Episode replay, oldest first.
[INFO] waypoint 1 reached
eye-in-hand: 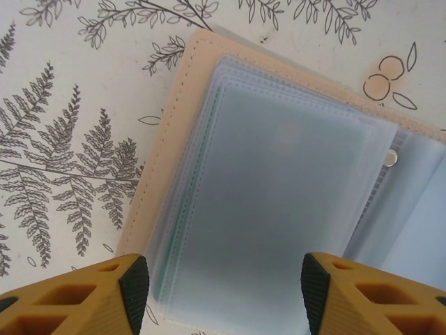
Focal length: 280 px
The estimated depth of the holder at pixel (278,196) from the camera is 100 millimetres.
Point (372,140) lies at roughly 96 millimetres from the camera.
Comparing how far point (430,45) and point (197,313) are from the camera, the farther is point (197,313).
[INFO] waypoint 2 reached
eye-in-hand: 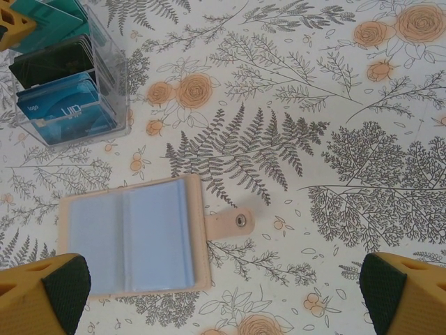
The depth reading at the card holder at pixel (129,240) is 263 millimetres.
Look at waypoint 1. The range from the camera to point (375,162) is 97 millimetres.
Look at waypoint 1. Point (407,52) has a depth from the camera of 96 millimetres.
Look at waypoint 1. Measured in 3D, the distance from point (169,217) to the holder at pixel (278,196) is 43 millimetres.
